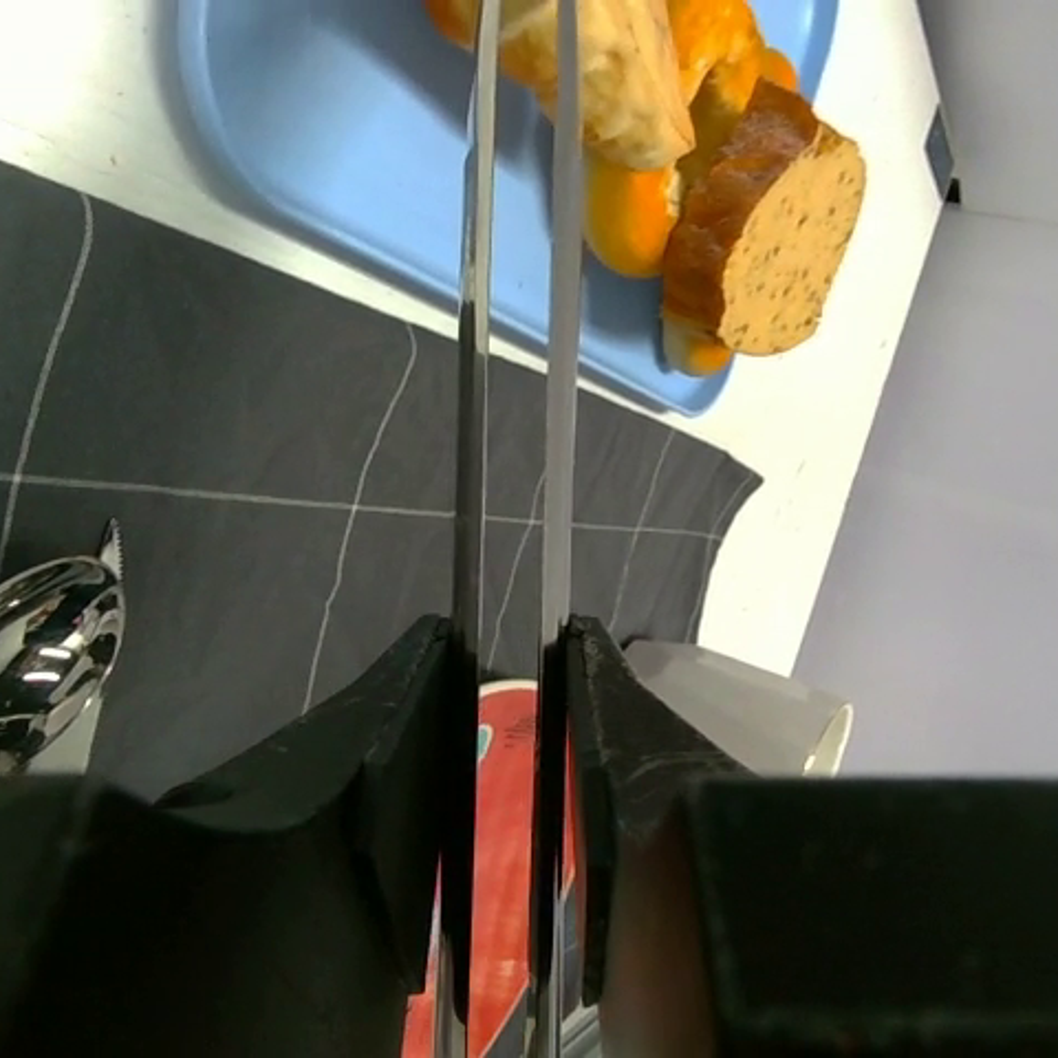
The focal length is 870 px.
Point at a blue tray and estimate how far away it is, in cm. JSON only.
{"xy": [329, 104], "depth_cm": 20.9}
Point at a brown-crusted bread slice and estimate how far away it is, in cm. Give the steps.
Pixel: (757, 247)
Edge pixels: (720, 341), (811, 111)
Apparent size = √((811 − 720)² + (341 − 111)²) = 247 px
Actual size ≈ 7.9 cm
Depth = focal length × actual size / apparent size = 870 × 7.9 / 247 = 27.8 cm
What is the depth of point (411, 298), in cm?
25.2
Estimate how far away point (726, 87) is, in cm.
28.8
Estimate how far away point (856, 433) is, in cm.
71.5
